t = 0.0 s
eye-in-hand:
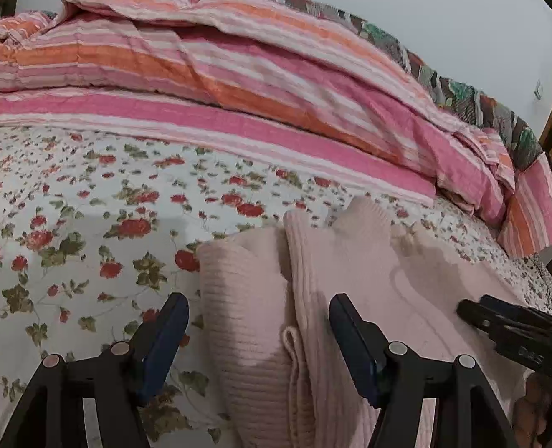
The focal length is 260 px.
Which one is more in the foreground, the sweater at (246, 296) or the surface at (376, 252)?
The sweater at (246, 296)
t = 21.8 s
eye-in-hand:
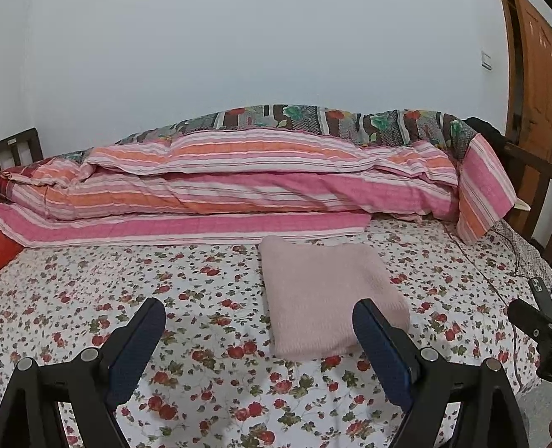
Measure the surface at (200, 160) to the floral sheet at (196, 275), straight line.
28.1 centimetres
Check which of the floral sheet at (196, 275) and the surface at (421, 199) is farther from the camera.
The surface at (421, 199)
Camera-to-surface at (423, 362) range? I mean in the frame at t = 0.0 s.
6.4 centimetres
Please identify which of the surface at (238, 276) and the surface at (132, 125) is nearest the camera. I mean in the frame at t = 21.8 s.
The surface at (238, 276)
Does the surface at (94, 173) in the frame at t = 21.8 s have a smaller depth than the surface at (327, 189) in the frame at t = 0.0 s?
No
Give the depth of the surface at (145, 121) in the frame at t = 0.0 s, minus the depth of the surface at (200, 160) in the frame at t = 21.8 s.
-30.8 centimetres
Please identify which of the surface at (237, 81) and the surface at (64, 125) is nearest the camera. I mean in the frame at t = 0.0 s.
The surface at (64, 125)
